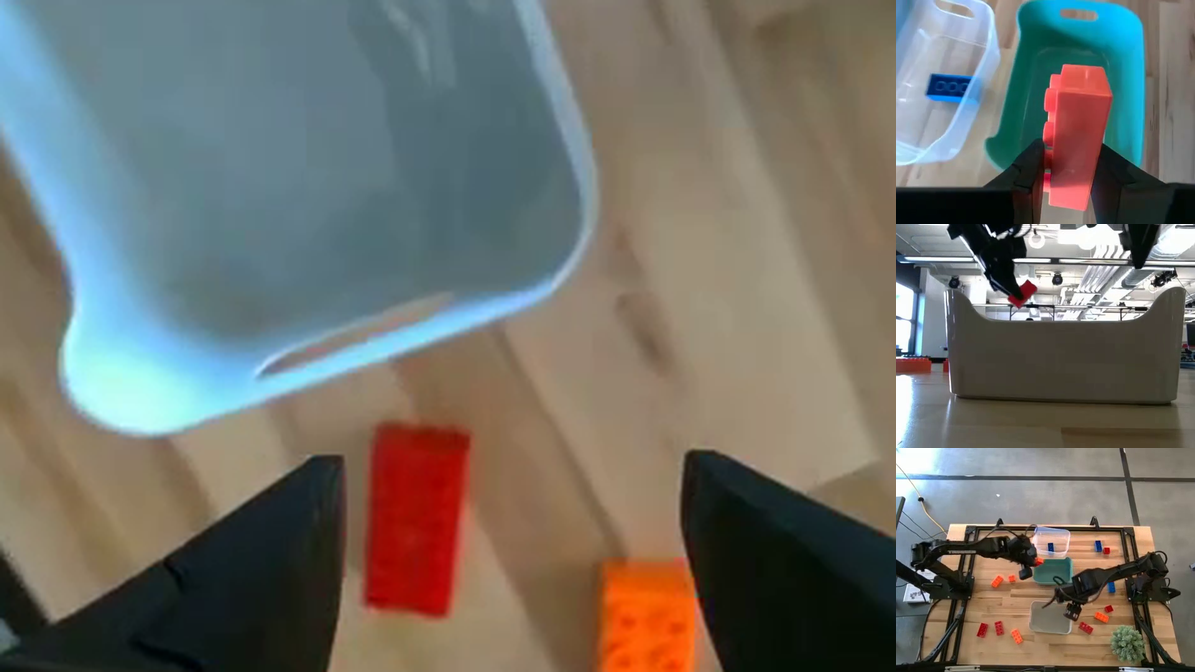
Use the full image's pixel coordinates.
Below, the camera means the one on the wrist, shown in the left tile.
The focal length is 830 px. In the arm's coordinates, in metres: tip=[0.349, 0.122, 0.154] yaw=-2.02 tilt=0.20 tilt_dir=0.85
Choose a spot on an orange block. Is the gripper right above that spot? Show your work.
Orange block: pixel (649, 645)
Spot straight below the gripper: (575, 252)
Error right in the image ≈ 0.032 m
Error up in the image ≈ -0.130 m
Image right, in the arm's axes = (cos(yaw), sin(yaw)) = (cos(-2.02), sin(-2.02)) = (-0.434, -0.901)
Image up, in the arm's axes = (-sin(yaw), cos(yaw)) = (0.901, -0.434)
Move = error right × image right + error up × image up = 0.032 × (-0.434, -0.901) + (-0.130) × (0.901, -0.434) = (-0.131, 0.028) m
Target = tip + move = (0.349, 0.122) + (-0.131, 0.028) = (0.218, 0.150) m
Length of the move = √((-0.131)² + 0.028²) = 0.134 m
Lined up (within 0.02 m)? 0.134 ≥ 0.02, so no
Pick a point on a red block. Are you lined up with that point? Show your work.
Red block: pixel (416, 517)
Spot straight below the gripper: (575, 252)
Error right in the image ≈ -0.049 m
Error up in the image ≈ -0.090 m
Image right, in the arm's axes = (cos(yaw), sin(yaw)) = (cos(-2.02), sin(-2.02)) = (-0.434, -0.901)
Image up, in the arm's axes = (-sin(yaw), cos(yaw)) = (0.901, -0.434)
Move = error right × image right + error up × image up = -0.049 × (-0.434, -0.901) + (-0.090) × (0.901, -0.434) = (-0.060, 0.083) m
Target = tip + move = (0.349, 0.122) + (-0.060, 0.083) = (0.289, 0.205) m
Length of the move = √((-0.060)² + 0.083²) = 0.102 m
Lined up (within 0.02 m)? 0.102 ≥ 0.02, so no
